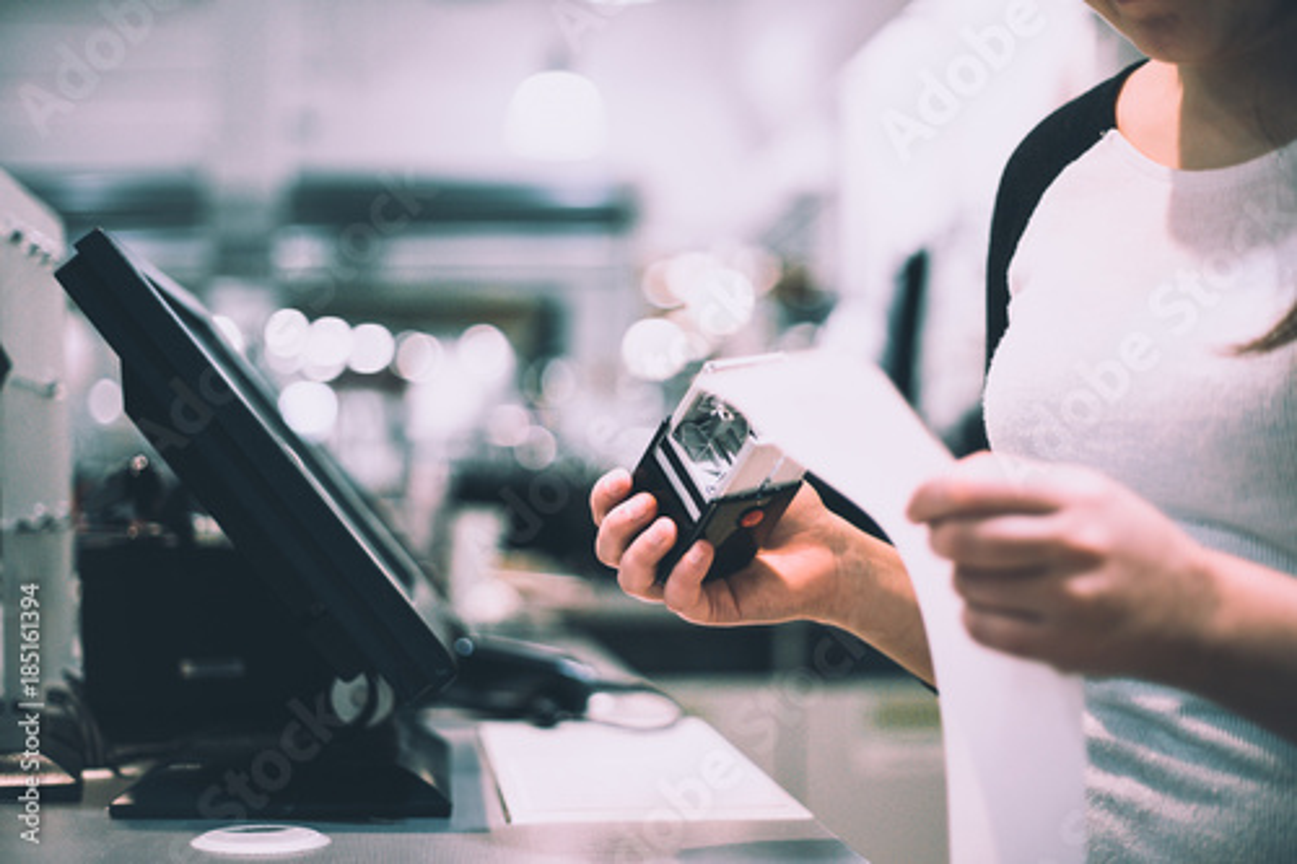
Prompt: How long is it, the computer monitor at x=260, y=481?
A: 14 inches B: 8 inches
Response: A

